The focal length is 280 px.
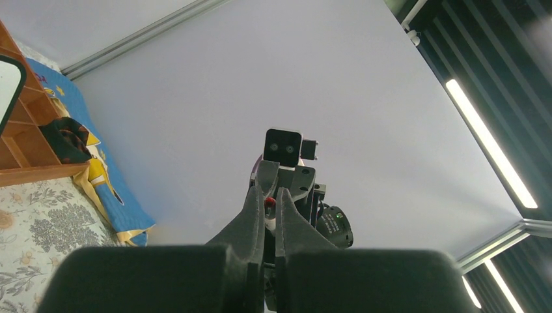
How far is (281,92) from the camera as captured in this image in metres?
0.834

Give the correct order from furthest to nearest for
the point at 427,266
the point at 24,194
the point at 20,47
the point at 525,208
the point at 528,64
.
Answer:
the point at 525,208, the point at 528,64, the point at 20,47, the point at 24,194, the point at 427,266

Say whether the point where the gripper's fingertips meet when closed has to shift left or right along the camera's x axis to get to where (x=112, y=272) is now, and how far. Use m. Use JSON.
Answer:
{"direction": "left", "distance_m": 0.017}

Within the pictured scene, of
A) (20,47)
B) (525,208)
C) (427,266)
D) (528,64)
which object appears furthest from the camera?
(525,208)

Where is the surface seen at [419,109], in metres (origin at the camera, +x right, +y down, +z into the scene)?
(0.417, -0.148, 0.815)

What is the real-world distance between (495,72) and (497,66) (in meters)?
0.046

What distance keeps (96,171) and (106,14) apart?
424 mm

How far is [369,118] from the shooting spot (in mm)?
818

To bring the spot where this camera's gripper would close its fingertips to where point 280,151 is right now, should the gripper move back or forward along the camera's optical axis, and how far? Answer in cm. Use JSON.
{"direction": "forward", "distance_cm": 17.0}

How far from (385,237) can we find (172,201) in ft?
1.998

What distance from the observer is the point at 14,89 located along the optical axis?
28.0cm

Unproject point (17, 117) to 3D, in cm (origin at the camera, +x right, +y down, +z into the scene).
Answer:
(-45.3, -7.3, 48.3)

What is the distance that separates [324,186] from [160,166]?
2.075 ft

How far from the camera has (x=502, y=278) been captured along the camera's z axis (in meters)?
2.704

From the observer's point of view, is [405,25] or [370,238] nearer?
[370,238]

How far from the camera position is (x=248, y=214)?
10.3cm

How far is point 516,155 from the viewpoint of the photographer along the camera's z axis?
2050 mm

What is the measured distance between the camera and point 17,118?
1.586 feet

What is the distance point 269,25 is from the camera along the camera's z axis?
85.5 cm

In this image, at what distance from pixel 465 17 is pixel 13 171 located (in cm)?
241.8

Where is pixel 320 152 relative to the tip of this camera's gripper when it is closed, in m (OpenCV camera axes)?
(0.128, -0.040, 0.662)

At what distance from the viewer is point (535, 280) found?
234.9 cm

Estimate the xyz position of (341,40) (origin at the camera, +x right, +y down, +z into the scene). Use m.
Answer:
(0.194, -0.359, 0.844)

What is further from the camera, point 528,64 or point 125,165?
point 528,64

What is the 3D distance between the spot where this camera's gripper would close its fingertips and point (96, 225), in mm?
578

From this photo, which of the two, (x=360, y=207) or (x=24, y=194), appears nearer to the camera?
(x=24, y=194)

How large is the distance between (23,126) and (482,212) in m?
1.080
